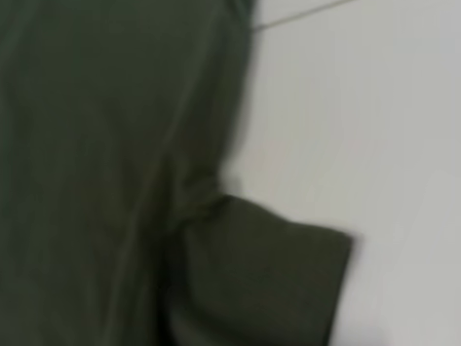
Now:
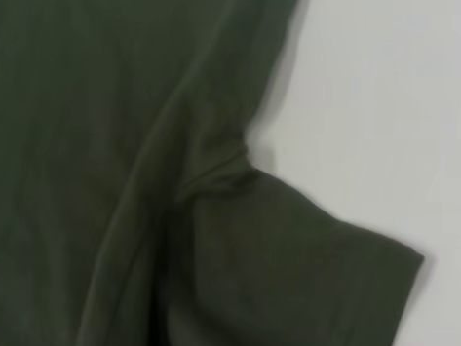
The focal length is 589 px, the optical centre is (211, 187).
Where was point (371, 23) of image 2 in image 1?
[304, 67]
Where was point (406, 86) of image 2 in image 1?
[333, 110]
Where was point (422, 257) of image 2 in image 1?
[353, 238]
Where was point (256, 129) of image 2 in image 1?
[226, 163]
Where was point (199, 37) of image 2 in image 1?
[178, 101]
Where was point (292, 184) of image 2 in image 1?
[256, 201]
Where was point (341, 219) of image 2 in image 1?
[293, 221]
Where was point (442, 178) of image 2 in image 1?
[365, 177]
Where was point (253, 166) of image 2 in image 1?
[225, 193]
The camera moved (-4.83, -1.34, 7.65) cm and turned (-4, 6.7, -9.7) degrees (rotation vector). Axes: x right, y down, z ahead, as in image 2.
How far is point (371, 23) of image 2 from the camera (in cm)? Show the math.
Match in image 1: (304, 67)
Lens distortion: small
With the camera's turn undone = (304, 67) rotated by (4, -6.7, 9.7) degrees = (258, 37)
Shift in x = 258 - 371 = -113 px
Pixels from centre = 258 - 211 = 47 px
Depth = (focal length × move right - pixels from centre × move ahead) / shift = (589 × (-4.83) - 47 × 7.65) / (-113) = (-2844.87 - 359.55) / (-113) = -3204.42 / (-113) = 28.4 cm
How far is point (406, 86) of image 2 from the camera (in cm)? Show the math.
Match in image 1: (333, 110)
Lens distortion: small
With the camera's turn undone = (333, 110) rotated by (4, -6.7, 9.7) degrees = (278, 86)
Shift in x = 278 - 406 = -128 px
Pixels from centre = 278 - 211 = 67 px
Depth = (focal length × move right - pixels from centre × move ahead) / shift = (589 × (-4.83) - 67 × 7.65) / (-128) = (-2844.87 - 512.55) / (-128) = -3357.42 / (-128) = 26.2 cm
